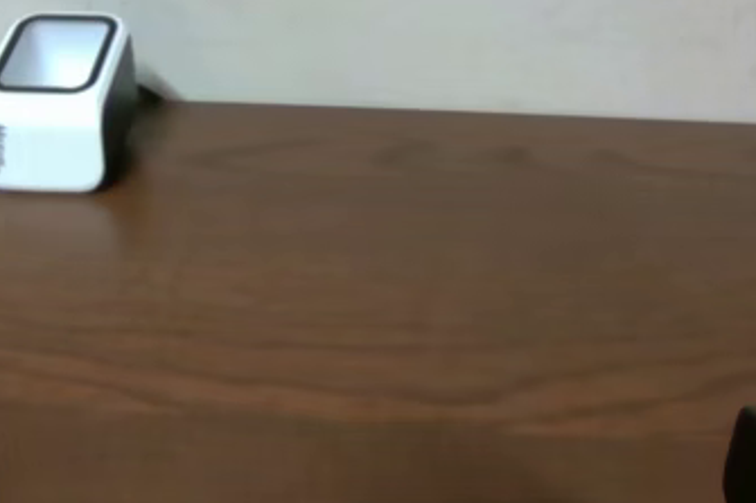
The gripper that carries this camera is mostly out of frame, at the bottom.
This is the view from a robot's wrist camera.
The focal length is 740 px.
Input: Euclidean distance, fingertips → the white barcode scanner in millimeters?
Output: 422 mm
